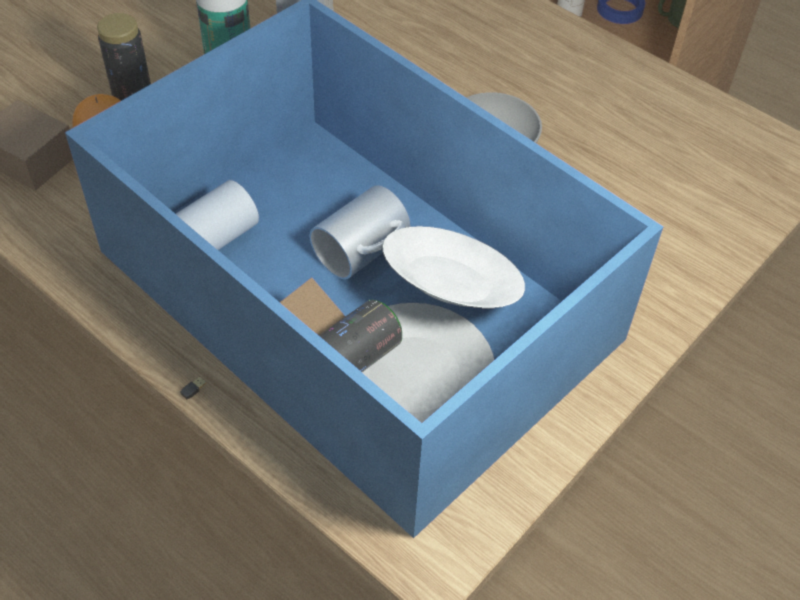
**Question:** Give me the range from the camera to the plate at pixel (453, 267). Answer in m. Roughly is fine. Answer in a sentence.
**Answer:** Looking through the camera, the plate at pixel (453, 267) is about 1.4 m away.

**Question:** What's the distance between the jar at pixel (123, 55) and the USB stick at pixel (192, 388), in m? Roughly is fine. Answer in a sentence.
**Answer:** Between the jar at pixel (123, 55) and the USB stick at pixel (192, 388), the distance is 0.5 m.

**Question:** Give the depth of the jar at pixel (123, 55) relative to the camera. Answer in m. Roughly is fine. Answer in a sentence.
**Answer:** The jar at pixel (123, 55) is at a depth of 1.5 m.

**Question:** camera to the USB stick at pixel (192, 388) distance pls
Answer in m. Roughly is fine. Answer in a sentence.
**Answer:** Measured from the camera, the USB stick at pixel (192, 388) is 1.3 m away.

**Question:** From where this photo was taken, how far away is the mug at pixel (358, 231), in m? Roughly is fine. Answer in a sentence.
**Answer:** The depth at the mug at pixel (358, 231) is 1.4 m.

